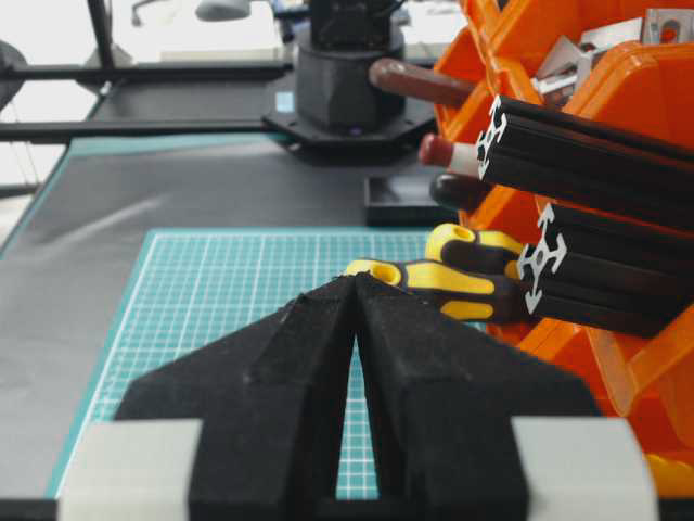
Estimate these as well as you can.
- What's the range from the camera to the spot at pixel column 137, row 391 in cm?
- 7.9 cm
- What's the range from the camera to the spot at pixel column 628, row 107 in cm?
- 21.2 cm
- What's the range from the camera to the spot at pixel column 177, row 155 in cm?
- 68.1 cm
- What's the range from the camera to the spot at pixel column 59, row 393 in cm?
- 46.3 cm
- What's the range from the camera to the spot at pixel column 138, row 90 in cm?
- 80.1 cm
